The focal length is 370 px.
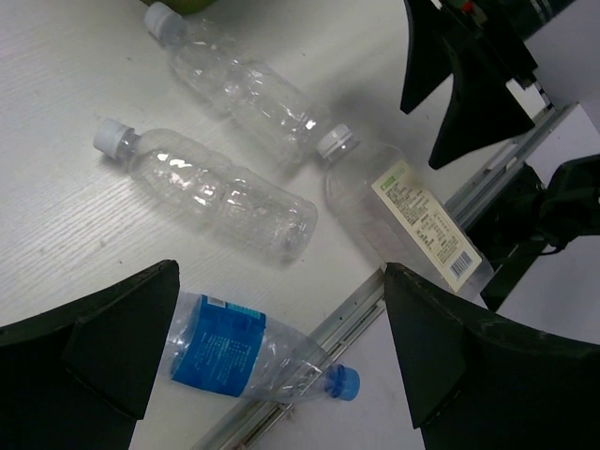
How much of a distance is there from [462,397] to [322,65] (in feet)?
1.438

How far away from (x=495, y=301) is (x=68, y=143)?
54.5cm

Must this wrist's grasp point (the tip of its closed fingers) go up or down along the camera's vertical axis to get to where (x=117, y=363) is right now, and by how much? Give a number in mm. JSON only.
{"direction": "down", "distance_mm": 20}

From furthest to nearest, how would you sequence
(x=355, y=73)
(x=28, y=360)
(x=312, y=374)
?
(x=355, y=73) → (x=312, y=374) → (x=28, y=360)

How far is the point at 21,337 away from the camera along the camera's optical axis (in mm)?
71

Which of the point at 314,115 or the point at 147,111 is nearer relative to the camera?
the point at 147,111

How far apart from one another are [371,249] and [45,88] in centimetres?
37.3

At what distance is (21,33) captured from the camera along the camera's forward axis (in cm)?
33.6

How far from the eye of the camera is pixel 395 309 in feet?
0.439

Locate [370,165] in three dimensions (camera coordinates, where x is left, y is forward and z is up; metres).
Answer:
(-0.079, 0.375, 0.064)

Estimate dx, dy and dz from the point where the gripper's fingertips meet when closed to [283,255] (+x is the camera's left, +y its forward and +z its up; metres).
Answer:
(0.005, 0.250, -0.012)

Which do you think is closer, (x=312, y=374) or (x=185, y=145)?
(x=185, y=145)

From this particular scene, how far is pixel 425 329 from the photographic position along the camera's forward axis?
0.103 meters

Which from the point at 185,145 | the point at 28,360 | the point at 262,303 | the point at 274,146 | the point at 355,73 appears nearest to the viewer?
the point at 28,360

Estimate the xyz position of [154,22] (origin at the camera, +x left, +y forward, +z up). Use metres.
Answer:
(0.136, 0.357, 0.201)

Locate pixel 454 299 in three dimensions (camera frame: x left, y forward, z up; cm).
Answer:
(-4.4, 10.1, -2.0)

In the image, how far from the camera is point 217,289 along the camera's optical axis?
0.371m

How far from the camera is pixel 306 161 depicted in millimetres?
423

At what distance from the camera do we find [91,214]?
33.8cm

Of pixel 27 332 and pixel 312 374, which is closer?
pixel 27 332

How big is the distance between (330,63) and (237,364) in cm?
36.1

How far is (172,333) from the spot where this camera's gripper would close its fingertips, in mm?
198

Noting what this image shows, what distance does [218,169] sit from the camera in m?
0.329

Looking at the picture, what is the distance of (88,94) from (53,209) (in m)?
0.115

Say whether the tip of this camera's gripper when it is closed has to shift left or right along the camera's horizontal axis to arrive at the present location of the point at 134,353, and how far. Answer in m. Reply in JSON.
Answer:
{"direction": "left", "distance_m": 0.042}

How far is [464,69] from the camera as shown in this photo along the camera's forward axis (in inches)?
9.27

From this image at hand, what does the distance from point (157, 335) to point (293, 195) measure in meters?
0.252
